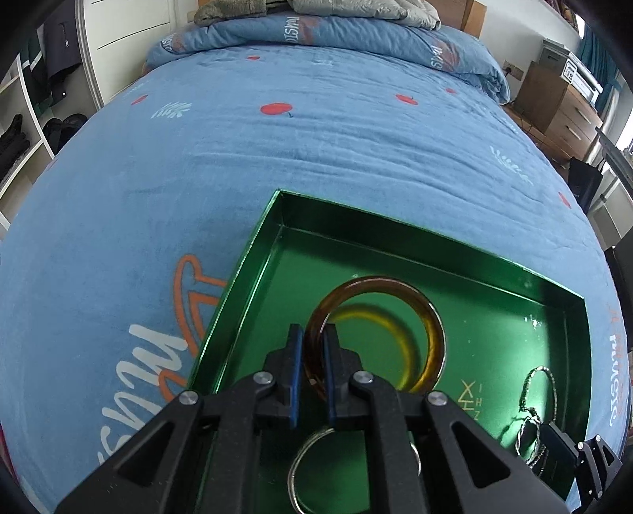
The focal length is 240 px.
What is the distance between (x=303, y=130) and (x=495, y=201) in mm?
239

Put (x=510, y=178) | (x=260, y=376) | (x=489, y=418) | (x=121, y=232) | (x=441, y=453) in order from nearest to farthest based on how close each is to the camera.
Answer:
1. (x=441, y=453)
2. (x=260, y=376)
3. (x=489, y=418)
4. (x=121, y=232)
5. (x=510, y=178)

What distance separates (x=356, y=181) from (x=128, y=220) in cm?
20.7

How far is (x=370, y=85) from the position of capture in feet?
1.19

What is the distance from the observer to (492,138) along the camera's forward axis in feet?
1.08

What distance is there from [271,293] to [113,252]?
0.465 ft

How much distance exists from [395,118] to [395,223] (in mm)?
250

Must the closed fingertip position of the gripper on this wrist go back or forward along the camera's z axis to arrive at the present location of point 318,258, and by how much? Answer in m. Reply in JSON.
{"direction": "forward", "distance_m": 0.026}

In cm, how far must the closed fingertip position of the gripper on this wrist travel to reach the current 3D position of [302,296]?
2.2

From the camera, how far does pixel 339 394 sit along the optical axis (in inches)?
2.83

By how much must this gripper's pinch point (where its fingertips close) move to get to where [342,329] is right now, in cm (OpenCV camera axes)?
(1.7, 0.1, 0.2)

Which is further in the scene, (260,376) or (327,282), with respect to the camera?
(327,282)

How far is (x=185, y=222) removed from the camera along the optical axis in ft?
0.55

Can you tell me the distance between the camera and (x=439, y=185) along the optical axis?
0.706 feet

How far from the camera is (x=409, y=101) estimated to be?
343 mm

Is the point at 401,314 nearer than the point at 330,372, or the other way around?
the point at 330,372

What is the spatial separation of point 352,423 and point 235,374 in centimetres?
7.7

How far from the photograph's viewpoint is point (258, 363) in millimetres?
122

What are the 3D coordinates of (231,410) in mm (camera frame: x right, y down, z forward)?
(-24, 43, 60)

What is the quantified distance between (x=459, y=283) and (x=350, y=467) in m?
0.14

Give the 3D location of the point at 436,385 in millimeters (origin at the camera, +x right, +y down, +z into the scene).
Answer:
(73, 71, 119)

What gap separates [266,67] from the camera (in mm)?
399

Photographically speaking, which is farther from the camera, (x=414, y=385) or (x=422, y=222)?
(x=422, y=222)

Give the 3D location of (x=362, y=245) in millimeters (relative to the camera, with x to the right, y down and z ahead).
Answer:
(33, -14, 160)

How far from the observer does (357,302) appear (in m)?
0.14

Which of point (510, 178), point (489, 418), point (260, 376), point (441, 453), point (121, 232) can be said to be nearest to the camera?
point (441, 453)

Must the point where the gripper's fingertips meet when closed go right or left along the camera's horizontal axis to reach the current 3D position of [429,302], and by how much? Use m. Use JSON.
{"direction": "right", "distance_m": 0.067}
